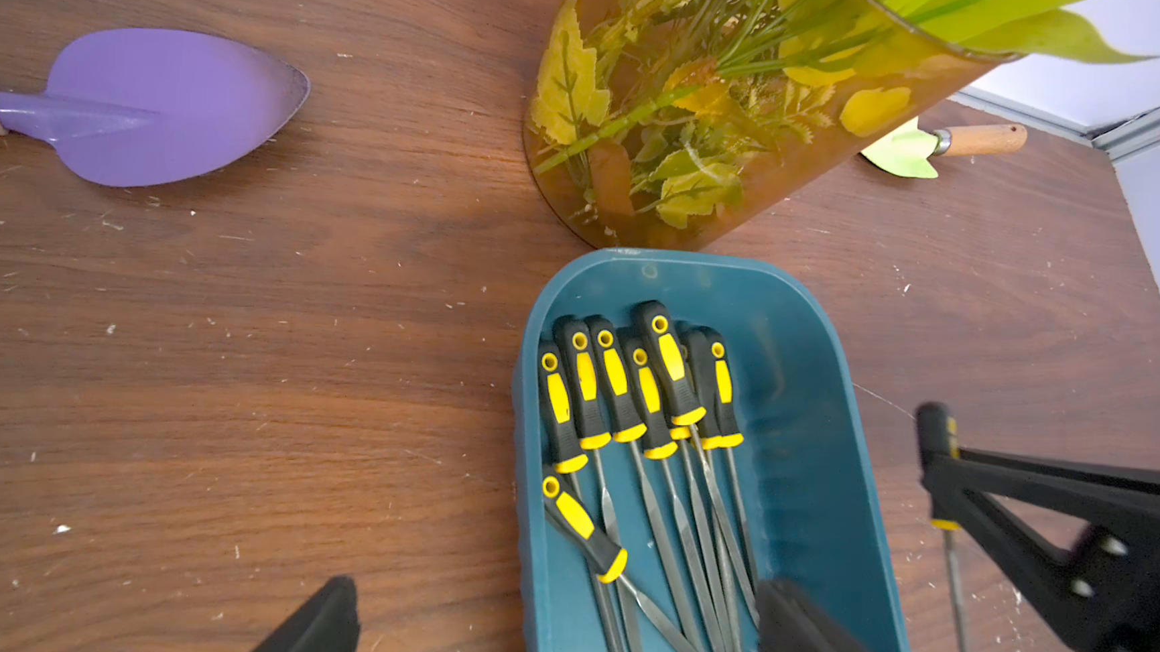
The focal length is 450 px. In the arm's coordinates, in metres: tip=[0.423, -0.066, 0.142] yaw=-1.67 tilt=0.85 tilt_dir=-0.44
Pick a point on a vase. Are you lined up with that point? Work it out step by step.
Vase: pixel (727, 69)
Where the gripper would land, going straight down: (454, 532)
Gap right in the picture ≈ 0.076 m
Gap up in the picture ≈ 0.162 m
Picture right, in the arm's axes = (cos(yaw), sin(yaw)) = (cos(-1.67), sin(-1.67)) = (-0.099, -0.995)
Picture up, in the arm's axes = (-sin(yaw), cos(yaw)) = (0.995, -0.099)
Move = gap right · picture right + gap up · picture up = 0.076 · (-0.099, -0.995) + 0.162 · (0.995, -0.099) = (0.154, -0.092) m
Goal = tip + move = (0.423, -0.066) + (0.154, -0.092) = (0.577, -0.158) m
Distance to move = √(0.154² + (-0.092)²) = 0.179 m
Lined up (within 0.02 m)? 0.179 ≥ 0.02, so no
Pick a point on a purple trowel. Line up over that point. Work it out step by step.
Purple trowel: pixel (155, 105)
Where the gripper would land, going straight down: (454, 532)
Gap right in the picture ≈ -0.146 m
Gap up in the picture ≈ 0.173 m
Picture right, in the arm's axes = (cos(yaw), sin(yaw)) = (cos(-1.67), sin(-1.67)) = (-0.099, -0.995)
Picture up, in the arm's axes = (-sin(yaw), cos(yaw)) = (0.995, -0.099)
Move = gap right · picture right + gap up · picture up = -0.146 · (-0.099, -0.995) + 0.173 · (0.995, -0.099) = (0.187, 0.128) m
Goal = tip + move = (0.423, -0.066) + (0.187, 0.128) = (0.610, 0.062) m
Distance to move = √(0.187² + 0.128²) = 0.227 m
Already lined up (within 0.02 m)? 0.227 ≥ 0.02, so no
